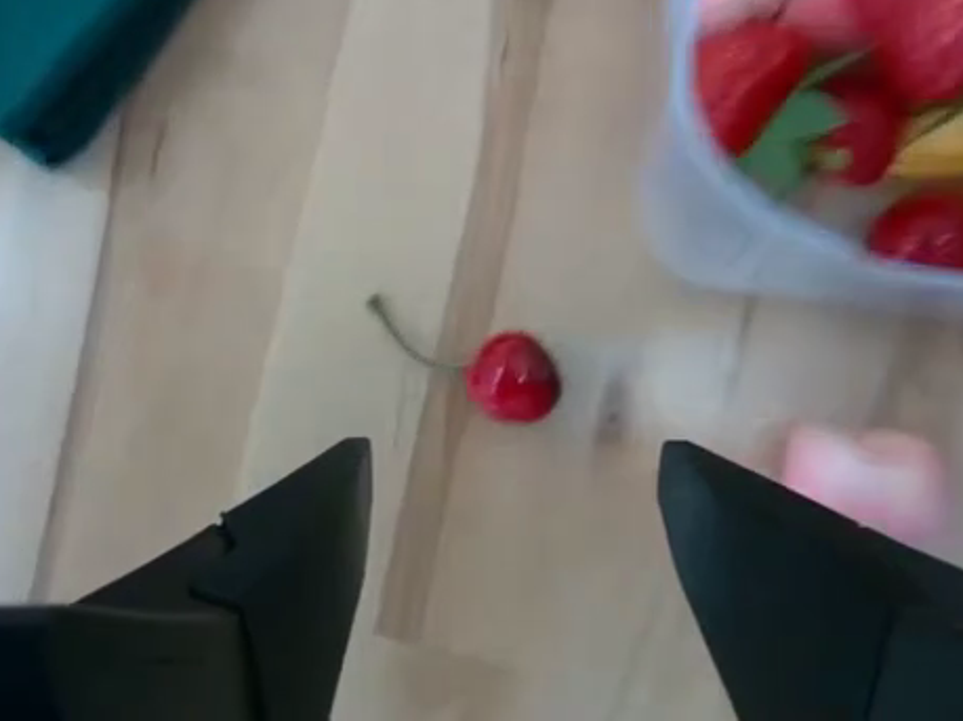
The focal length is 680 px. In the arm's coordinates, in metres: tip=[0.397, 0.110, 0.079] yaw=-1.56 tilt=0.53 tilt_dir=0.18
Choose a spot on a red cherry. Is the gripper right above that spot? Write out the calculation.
Red cherry: pixel (514, 381)
Spot straight below the gripper: (522, 469)
Error right in the image: about -0.002 m
Error up in the image: about 0.021 m
Image right, in the arm's axes = (cos(yaw), sin(yaw)) = (cos(-1.56), sin(-1.56)) = (0.011, -1.000)
Image up, in the arm's axes = (-sin(yaw), cos(yaw)) = (1.000, 0.011)
Move = error right * image right + error up * image up = -0.002 * (0.011, -1.000) + 0.021 * (1.000, 0.011) = (0.021, 0.002) m
New position = tip + move = (0.397, 0.110) + (0.021, 0.002) = (0.418, 0.112) m
Distance to move = sqrt(0.021^2 + 0.002^2) = 0.021 m
Lined up (within 0.02 m)? 0.021 >= 0.02, so no
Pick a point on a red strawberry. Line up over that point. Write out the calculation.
Red strawberry: pixel (751, 59)
Spot straight below the gripper: (522, 469)
Error right in the image: about 0.052 m
Error up in the image: about 0.088 m
Image right, in the arm's axes = (cos(yaw), sin(yaw)) = (cos(-1.56), sin(-1.56)) = (0.011, -1.000)
Image up, in the arm's axes = (-sin(yaw), cos(yaw)) = (1.000, 0.011)
Move = error right * image right + error up * image up = 0.052 * (0.011, -1.000) + 0.088 * (1.000, 0.011) = (0.089, -0.051) m
New position = tip + move = (0.397, 0.110) + (0.089, -0.051) = (0.486, 0.059) m
Distance to move = sqrt(0.089^2 + (-0.051)^2) = 0.103 m
Lined up already (within 0.02 m)? 0.103 >= 0.02, so no
